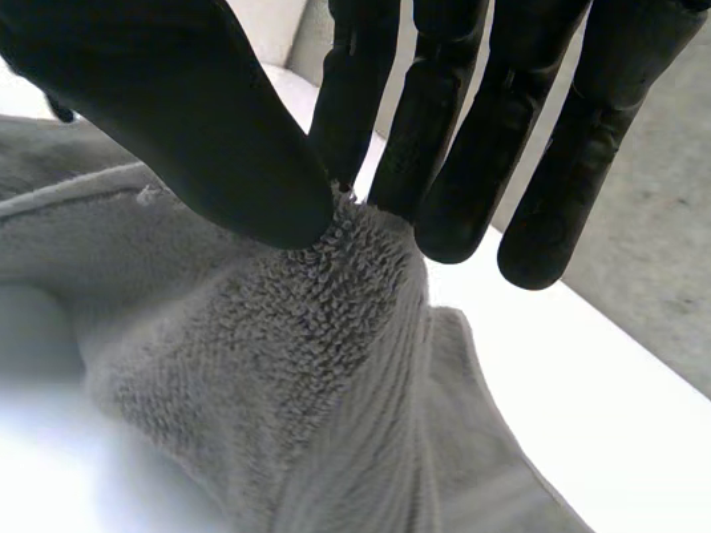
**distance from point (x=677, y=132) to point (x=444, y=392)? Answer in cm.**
45.6

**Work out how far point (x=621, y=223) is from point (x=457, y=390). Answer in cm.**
40.3

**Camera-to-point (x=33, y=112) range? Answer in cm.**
48.2

